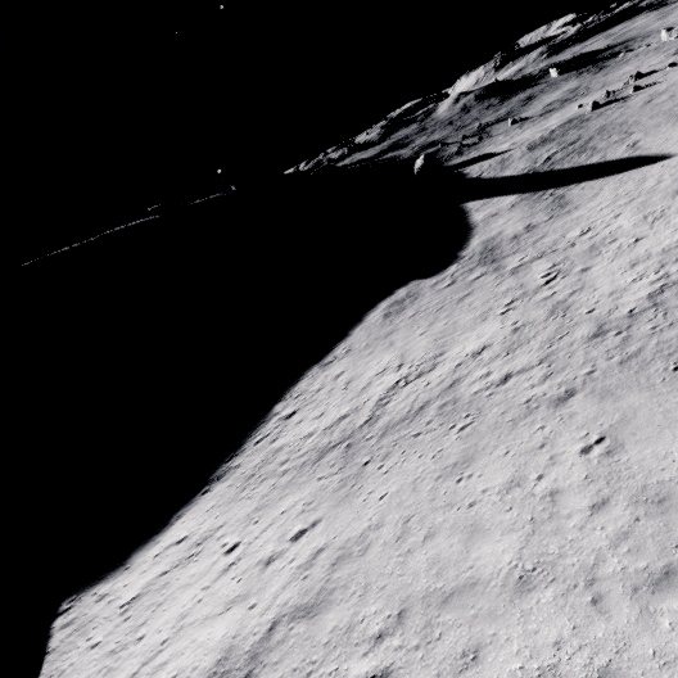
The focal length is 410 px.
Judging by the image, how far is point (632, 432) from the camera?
36.7ft

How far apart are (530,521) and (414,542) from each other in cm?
312

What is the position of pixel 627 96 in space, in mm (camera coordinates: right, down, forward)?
(33567, -28231, 49811)

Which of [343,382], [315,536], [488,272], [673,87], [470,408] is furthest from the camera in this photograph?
[673,87]

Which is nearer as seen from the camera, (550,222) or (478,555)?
(478,555)

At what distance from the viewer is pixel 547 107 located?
80.9 metres

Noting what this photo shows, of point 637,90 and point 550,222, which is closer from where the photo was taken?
point 550,222

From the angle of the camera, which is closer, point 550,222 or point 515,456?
point 515,456

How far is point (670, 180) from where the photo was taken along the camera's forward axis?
26987mm

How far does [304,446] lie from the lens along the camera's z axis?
20.1 metres

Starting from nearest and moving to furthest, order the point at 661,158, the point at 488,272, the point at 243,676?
1. the point at 243,676
2. the point at 488,272
3. the point at 661,158

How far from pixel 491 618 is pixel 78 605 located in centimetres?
1819

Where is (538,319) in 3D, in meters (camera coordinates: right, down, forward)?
(9.07, -0.89, 19.23)

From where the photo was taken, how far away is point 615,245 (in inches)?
890

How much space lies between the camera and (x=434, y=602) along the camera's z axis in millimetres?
9707

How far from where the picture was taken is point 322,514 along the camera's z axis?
14.9 m

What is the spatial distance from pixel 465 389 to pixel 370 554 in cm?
781

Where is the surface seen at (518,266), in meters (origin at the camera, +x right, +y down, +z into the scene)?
(11.29, -4.57, 26.62)

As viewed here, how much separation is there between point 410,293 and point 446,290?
3607mm

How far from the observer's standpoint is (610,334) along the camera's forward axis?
15543 millimetres

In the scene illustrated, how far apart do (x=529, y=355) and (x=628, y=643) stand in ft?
36.2

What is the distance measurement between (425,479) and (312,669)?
6082 millimetres

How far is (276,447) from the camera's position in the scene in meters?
21.6
